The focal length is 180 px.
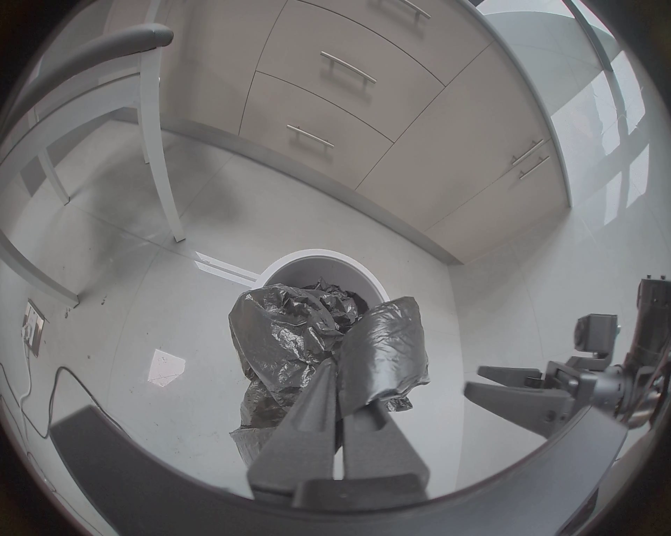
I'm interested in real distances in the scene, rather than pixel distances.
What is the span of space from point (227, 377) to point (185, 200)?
19.46 inches

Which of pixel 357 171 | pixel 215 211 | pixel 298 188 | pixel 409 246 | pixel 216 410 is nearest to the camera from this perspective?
pixel 216 410

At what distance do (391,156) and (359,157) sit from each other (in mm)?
102

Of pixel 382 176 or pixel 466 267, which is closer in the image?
pixel 382 176

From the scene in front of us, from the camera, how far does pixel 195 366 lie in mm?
292

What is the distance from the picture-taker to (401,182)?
1.897 ft

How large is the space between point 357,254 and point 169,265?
1.921 feet

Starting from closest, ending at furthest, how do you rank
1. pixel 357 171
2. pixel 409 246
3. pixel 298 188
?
pixel 357 171 → pixel 298 188 → pixel 409 246

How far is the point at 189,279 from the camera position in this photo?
1.177ft

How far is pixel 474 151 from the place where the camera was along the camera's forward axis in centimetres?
41.9

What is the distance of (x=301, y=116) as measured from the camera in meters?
0.425

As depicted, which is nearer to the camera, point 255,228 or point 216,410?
point 216,410

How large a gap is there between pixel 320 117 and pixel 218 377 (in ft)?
2.325

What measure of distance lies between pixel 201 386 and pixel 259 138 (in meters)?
0.705

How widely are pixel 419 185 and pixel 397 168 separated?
10.9 cm

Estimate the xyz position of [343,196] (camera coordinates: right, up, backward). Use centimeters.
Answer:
(3.6, 30.4, -73.3)

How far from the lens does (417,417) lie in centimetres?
49.7

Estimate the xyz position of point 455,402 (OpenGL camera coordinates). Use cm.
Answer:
(55.8, -61.8, -61.5)

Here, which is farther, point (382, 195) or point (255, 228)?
point (382, 195)

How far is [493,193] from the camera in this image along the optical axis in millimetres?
518

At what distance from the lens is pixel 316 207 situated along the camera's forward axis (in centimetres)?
66.7

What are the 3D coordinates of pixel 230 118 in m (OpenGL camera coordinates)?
(-0.332, 0.479, -0.418)

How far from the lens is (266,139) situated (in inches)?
19.34
